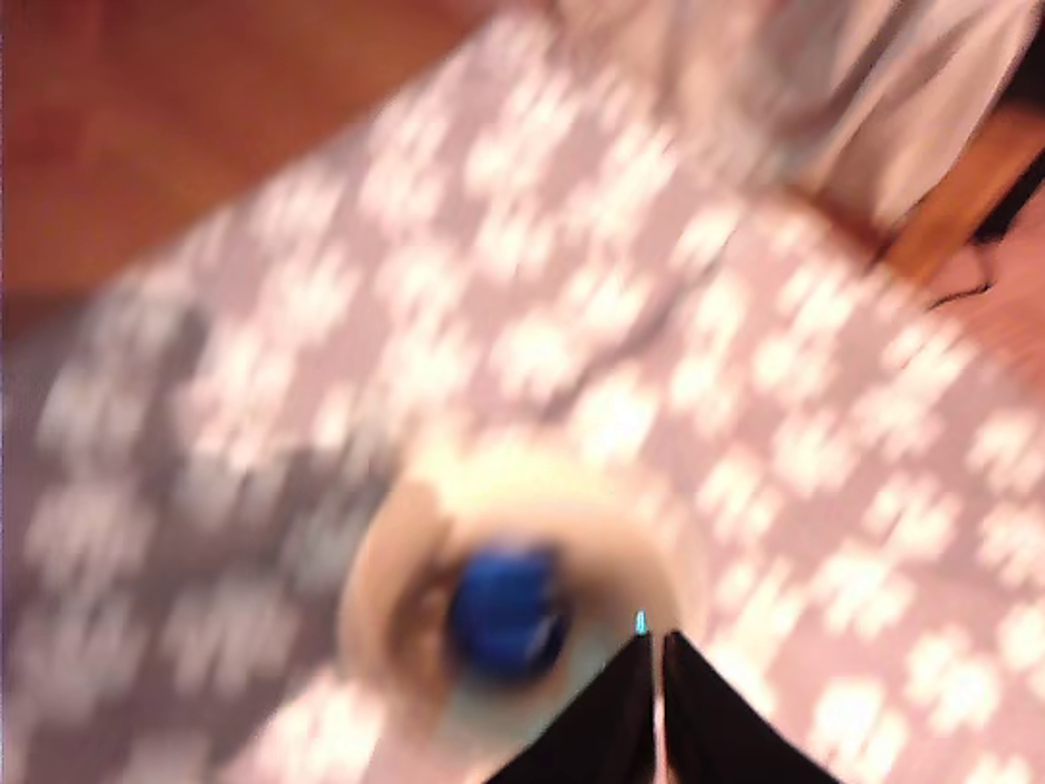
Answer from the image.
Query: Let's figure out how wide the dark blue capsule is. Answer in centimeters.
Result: ~3.4 centimetres
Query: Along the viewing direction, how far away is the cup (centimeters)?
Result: ~20.7 centimetres
